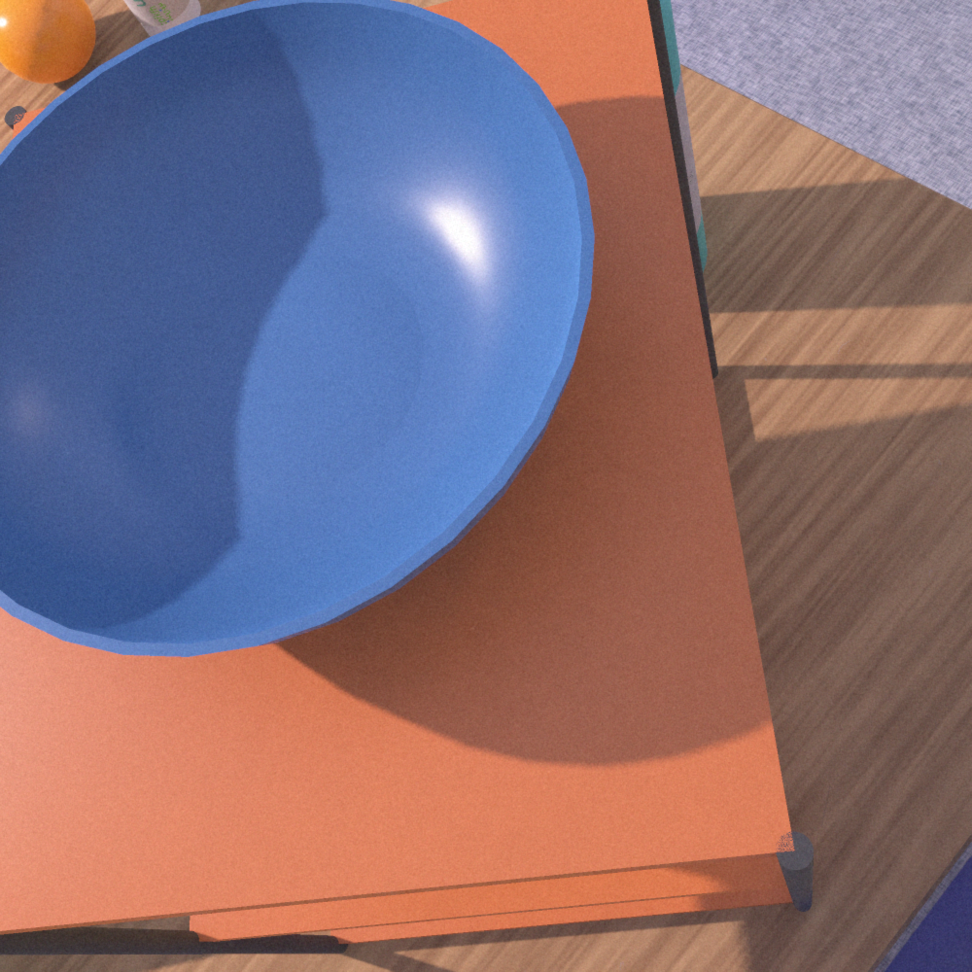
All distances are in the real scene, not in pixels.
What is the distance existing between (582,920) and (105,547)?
321 millimetres

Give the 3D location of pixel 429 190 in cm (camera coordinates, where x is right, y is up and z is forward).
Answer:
(-1.6, 8.6, 33.5)

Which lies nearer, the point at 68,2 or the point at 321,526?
the point at 321,526

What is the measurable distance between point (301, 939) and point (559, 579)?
0.990 feet

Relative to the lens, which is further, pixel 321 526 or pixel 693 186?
pixel 693 186

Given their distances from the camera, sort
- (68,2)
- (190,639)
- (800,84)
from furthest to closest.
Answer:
(800,84) → (68,2) → (190,639)

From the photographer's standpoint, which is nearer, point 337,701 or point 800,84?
point 337,701

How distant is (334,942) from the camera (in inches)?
21.69

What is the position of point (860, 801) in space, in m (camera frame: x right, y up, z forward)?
(0.172, -0.145, 0.531)

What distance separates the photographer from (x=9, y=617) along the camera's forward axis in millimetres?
333

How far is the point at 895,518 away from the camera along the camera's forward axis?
22.59 inches

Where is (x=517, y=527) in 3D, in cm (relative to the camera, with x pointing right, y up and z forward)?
(0.8, -1.1, 30.3)

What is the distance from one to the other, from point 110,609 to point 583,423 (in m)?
0.13

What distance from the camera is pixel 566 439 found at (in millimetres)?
308

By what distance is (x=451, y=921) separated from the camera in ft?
1.79

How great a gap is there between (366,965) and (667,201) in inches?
15.92

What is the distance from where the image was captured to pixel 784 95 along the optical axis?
1.79 meters

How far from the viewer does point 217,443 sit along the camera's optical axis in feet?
1.09

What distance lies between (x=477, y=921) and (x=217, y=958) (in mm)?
140

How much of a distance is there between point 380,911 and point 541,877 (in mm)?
164

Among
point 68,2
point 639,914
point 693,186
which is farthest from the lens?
point 68,2

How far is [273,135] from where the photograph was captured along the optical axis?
0.35 meters

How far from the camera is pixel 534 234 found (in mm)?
306
